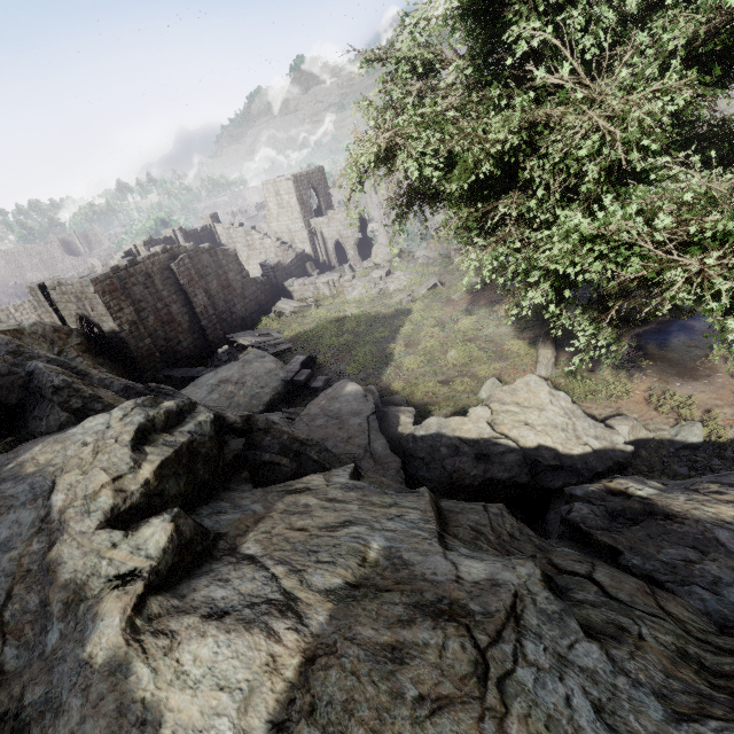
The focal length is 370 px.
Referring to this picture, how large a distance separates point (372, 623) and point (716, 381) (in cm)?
1353

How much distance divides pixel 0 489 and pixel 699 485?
31.8 feet

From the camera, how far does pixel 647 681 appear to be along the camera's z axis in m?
2.35

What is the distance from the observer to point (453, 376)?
1519cm

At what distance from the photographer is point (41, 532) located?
159 inches

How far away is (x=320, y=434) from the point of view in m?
11.2

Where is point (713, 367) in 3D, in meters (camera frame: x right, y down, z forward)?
(10.89, 0.02, 11.52)

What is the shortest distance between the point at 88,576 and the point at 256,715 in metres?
2.26

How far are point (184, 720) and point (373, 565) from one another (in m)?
1.58

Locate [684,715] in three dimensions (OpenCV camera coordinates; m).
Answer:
(1.86, 2.04, 2.15)

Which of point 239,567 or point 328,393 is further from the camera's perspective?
point 328,393

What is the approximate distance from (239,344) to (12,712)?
2286 centimetres

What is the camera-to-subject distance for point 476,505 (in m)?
4.81

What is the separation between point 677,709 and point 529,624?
2.80 ft

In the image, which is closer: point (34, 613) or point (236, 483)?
point (34, 613)

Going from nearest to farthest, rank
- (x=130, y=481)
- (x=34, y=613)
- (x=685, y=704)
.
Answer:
(x=685, y=704) < (x=34, y=613) < (x=130, y=481)

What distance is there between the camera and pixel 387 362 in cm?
1784

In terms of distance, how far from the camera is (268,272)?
103 ft

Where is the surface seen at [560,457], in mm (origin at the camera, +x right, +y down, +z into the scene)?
(4484, 2089, 8516)

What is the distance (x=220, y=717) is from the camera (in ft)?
7.24

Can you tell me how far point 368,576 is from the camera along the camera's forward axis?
121 inches

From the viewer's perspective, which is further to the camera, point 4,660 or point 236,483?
point 236,483

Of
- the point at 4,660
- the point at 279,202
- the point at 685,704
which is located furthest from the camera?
the point at 279,202
